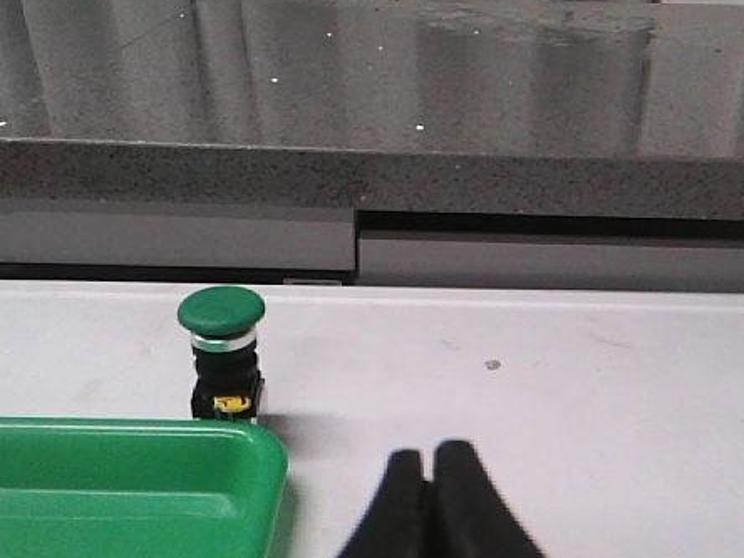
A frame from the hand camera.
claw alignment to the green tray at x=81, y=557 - left by 14.4 cm / down by 15.4 cm
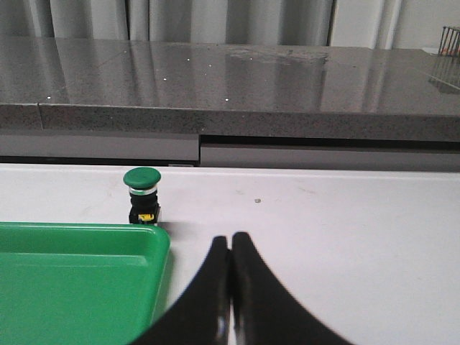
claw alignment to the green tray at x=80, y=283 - left by 14.4 cm / down by 15.5 cm
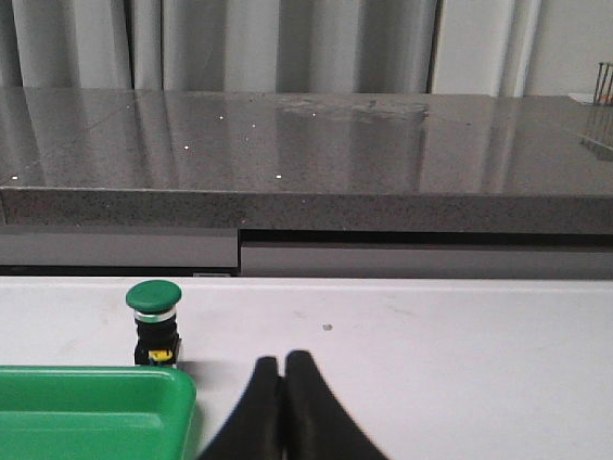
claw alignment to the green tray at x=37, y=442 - left by 16.2 cm / down by 17.2 cm
